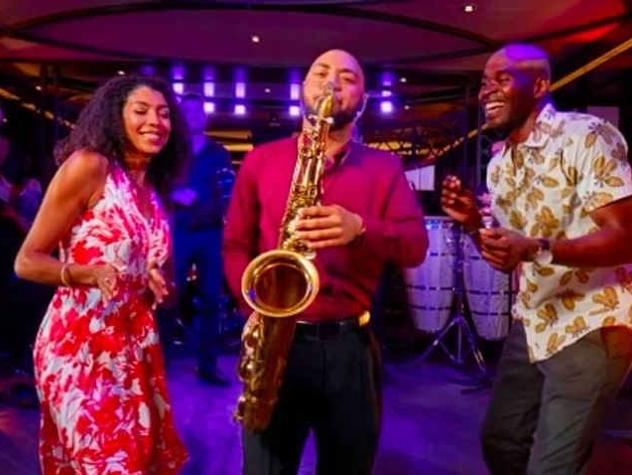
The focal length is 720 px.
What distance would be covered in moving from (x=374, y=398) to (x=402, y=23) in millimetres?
5173

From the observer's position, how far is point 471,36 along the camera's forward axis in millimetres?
7261

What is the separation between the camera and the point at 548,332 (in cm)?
239

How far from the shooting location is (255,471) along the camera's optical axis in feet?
7.56

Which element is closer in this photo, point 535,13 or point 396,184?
point 396,184

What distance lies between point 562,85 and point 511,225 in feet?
23.5

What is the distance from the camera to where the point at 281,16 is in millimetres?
6806

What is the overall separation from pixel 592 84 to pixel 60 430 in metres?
8.51

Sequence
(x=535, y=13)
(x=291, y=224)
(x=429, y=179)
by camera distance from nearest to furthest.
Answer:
(x=291, y=224) → (x=535, y=13) → (x=429, y=179)

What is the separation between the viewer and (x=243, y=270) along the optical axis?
2376mm

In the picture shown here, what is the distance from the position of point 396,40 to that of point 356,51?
710mm

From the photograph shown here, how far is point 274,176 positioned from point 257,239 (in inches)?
9.3

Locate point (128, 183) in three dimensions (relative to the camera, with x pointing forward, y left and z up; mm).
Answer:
(2397, 626, 180)

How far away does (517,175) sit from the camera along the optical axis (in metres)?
2.54

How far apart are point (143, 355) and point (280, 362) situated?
49 centimetres

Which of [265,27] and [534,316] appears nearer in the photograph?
[534,316]

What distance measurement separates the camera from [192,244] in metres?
5.61

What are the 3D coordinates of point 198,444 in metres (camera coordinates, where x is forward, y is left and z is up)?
(4.28, 0.70, -1.23)

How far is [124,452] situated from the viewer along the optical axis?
2.22 meters

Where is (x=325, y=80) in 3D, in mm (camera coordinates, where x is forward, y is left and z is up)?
(2301, -32, 502)

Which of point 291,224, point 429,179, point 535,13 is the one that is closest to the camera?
point 291,224

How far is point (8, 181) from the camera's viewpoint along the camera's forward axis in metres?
5.41

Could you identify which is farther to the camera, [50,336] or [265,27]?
[265,27]
